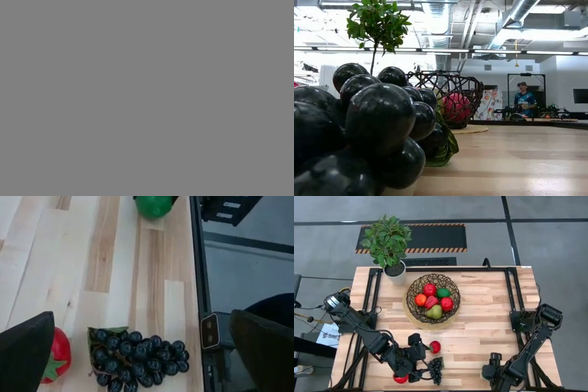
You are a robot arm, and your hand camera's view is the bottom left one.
Q1. Which lies at the greater depth: the lime @ (154,205) or the grapes @ (133,361)?
A1. The lime.

Q2. I'm curious how long the grapes @ (133,361) is.
A2. 12.2 centimeters.

Q3. How wide does the hand have to open to take the grapes @ (133,361)?
A3. 6.4 centimeters.

Q4. Between the lime @ (154,205) and the grapes @ (133,361), what's the distance?
A4. 25.9 centimeters.

